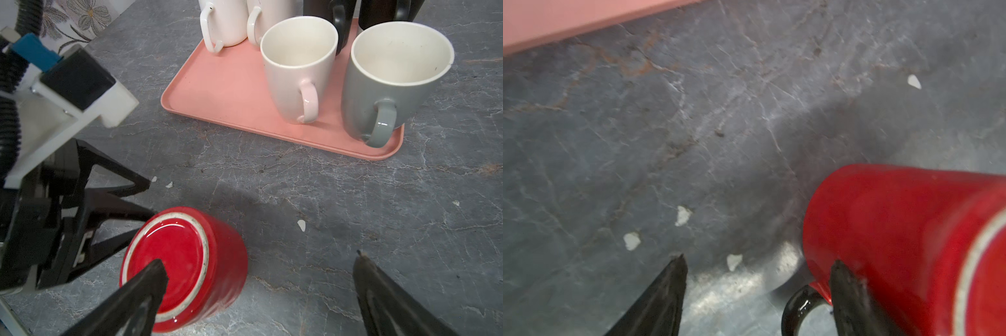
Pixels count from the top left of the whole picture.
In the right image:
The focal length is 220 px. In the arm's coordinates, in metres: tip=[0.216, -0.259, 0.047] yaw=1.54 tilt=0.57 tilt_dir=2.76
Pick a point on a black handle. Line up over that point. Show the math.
Black handle: pixel (796, 310)
Spot straight below the gripper: (741, 237)
Offset right in the image ≈ 0.031 m
Offset up in the image ≈ -0.038 m
Image right, in the arm's axes = (cos(yaw), sin(yaw)) = (cos(1.54), sin(1.54)) = (0.031, 1.000)
Image up, in the arm's axes = (-sin(yaw), cos(yaw)) = (-1.000, 0.031)
Move = offset right × image right + offset up × image up = 0.031 × (0.031, 1.000) + (-0.038) × (-1.000, 0.031) = (0.039, 0.030) m
New position = tip + move = (0.216, -0.259) + (0.039, 0.030) = (0.255, -0.229) m
Distance to move = √(0.039² + 0.030²) = 0.049 m
Lined up before moving (within 0.02 m)? 0.049 ≥ 0.02, so no
